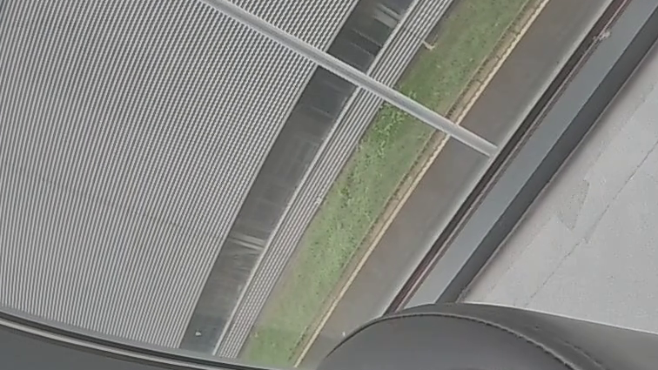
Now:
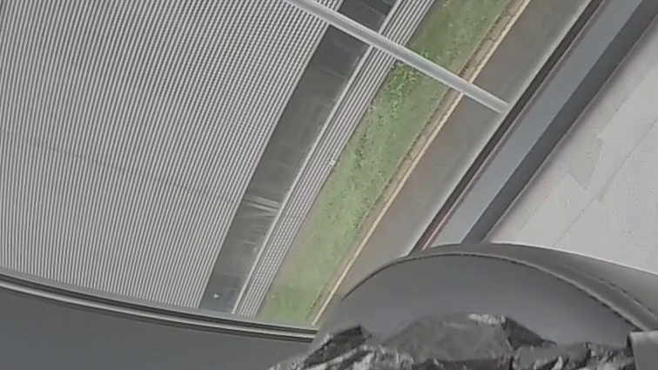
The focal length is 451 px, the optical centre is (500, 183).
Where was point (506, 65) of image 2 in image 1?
[493, 110]
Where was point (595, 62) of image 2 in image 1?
[577, 110]
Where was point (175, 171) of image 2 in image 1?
[161, 208]
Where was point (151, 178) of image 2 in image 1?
[137, 214]
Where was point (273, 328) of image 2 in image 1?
out of view
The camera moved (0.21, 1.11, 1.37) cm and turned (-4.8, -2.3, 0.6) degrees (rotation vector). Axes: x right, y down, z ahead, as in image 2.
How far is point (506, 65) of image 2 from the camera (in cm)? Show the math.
Match in image 1: (493, 110)
Lens distortion: small
Without the rotation = (493, 110) rotated by (4.8, 2.3, -0.6) degrees = (510, 71)
Shift in y = 71 − 65 = 6 px, too small to triangulate
Estimated depth ≈ 72.0 cm
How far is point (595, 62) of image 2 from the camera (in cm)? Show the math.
Match in image 1: (577, 110)
Lens distortion: small
Without the rotation = (577, 110) rotated by (4.8, 2.3, -0.6) degrees = (596, 69)
Shift in y = 69 − 62 = 7 px, too small to triangulate
Estimated depth ≈ 69.6 cm
